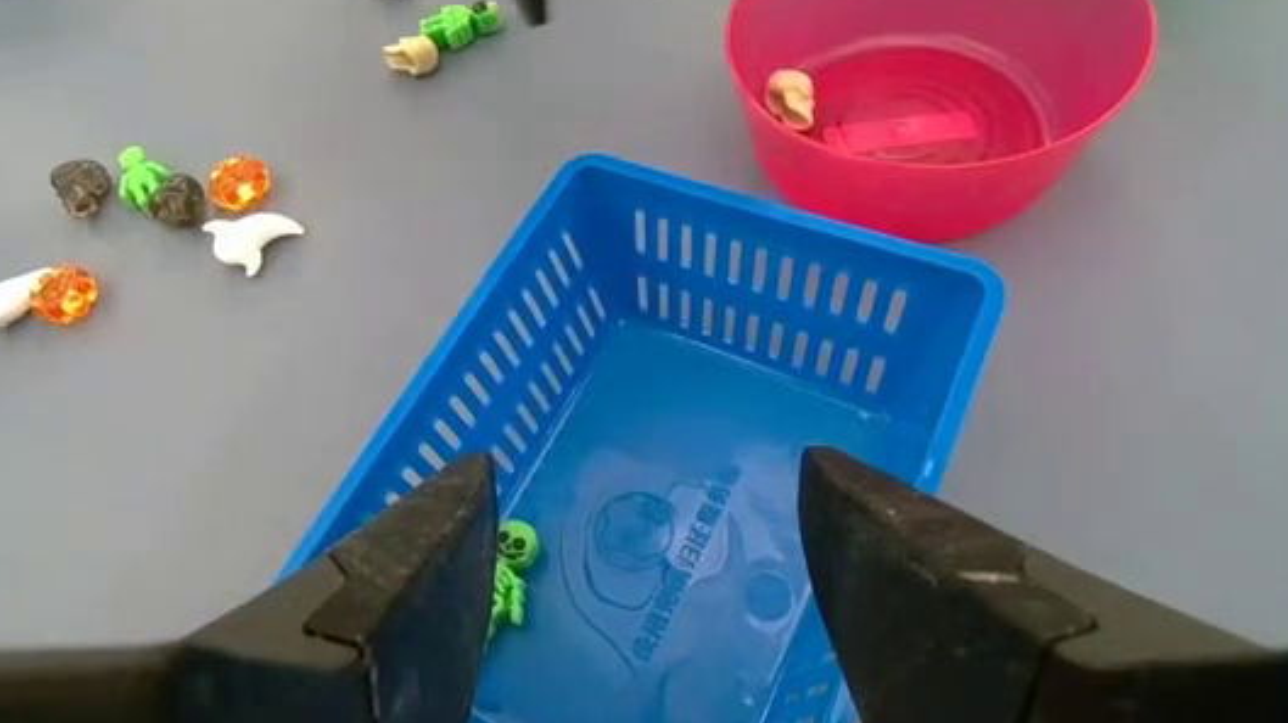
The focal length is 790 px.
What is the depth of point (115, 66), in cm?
38.8
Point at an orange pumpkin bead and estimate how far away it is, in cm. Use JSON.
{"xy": [64, 295], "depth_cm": 29.8}
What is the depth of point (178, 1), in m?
0.409
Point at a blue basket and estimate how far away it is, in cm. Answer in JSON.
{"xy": [697, 332], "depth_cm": 24.0}
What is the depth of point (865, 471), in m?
0.094
